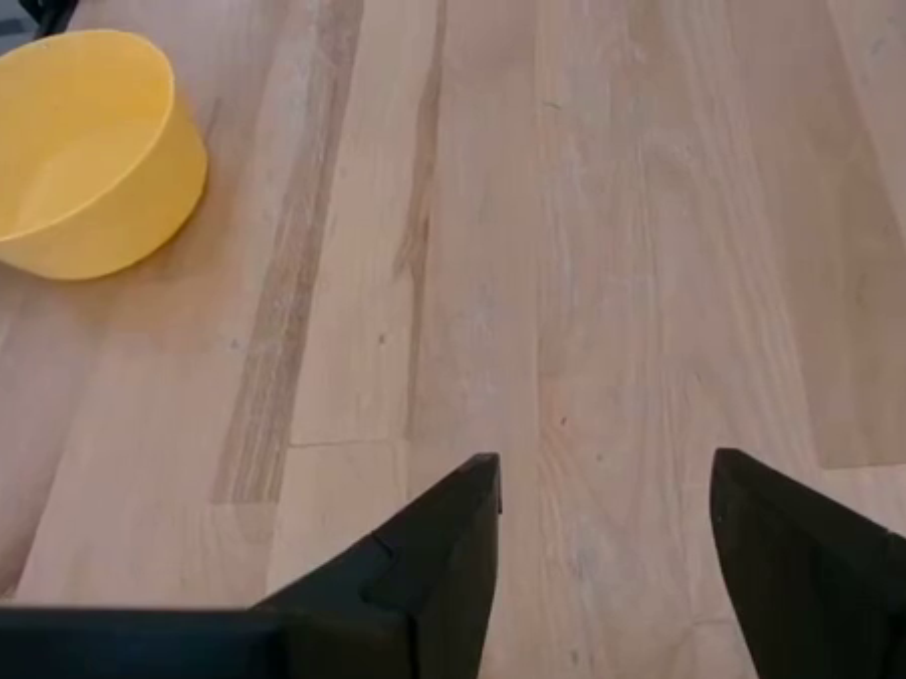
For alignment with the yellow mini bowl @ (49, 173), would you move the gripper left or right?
Easy: left.
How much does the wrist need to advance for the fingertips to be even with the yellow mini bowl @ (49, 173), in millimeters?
Roughly 234 mm.
